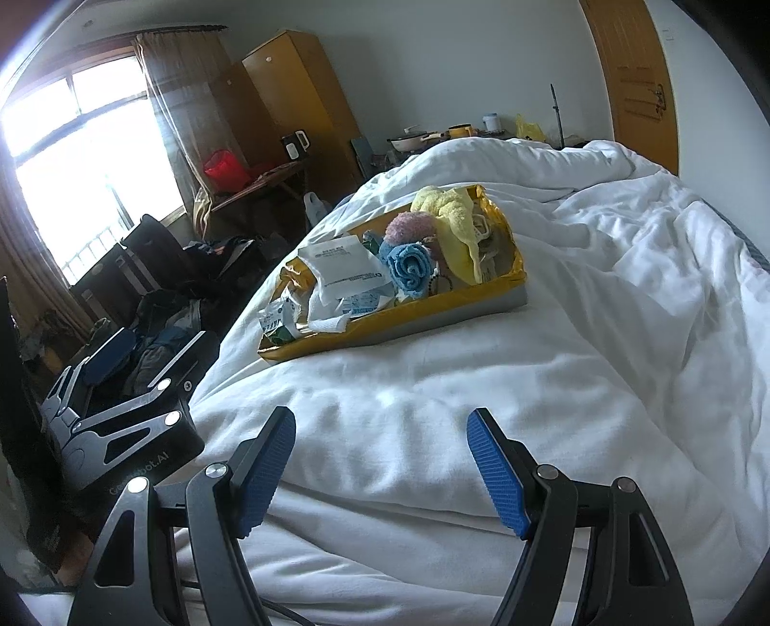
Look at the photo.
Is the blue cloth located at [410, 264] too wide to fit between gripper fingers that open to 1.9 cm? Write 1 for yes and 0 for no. 1
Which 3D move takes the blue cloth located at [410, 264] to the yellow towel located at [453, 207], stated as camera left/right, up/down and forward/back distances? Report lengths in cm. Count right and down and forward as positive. 4.2, -5.7, 0.9
